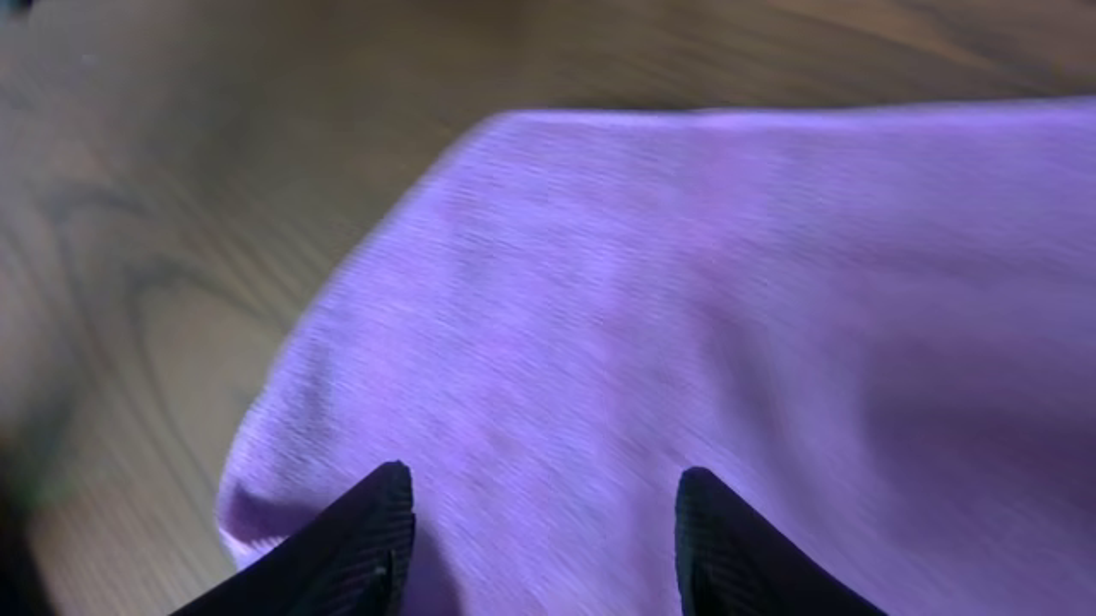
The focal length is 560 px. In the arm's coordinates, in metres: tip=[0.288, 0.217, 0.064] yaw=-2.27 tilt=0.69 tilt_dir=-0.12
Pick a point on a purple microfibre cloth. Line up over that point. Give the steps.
Purple microfibre cloth: at (766, 296)
Going straight down, the gripper lands at: (645, 457)
Gap right in the image ≈ 0.034 m
Gap up in the image ≈ 0.045 m
Image right, in the arm's axes = (cos(yaw), sin(yaw)) = (cos(-2.27), sin(-2.27)) = (-0.644, -0.765)
Image up, in the arm's axes = (-sin(yaw), cos(yaw)) = (0.765, -0.644)
Move = gap right × image right + gap up × image up = 0.034 × (-0.644, -0.765) + 0.045 × (0.765, -0.644) = (0.013, -0.055) m
Target = tip + move = (0.288, 0.217) + (0.013, -0.055) = (0.301, 0.162) m
Distance to move = √(0.013² + (-0.055)²) = 0.057 m
Lined up to begin with (within 0.02 m)? 0.057 ≥ 0.02, so no
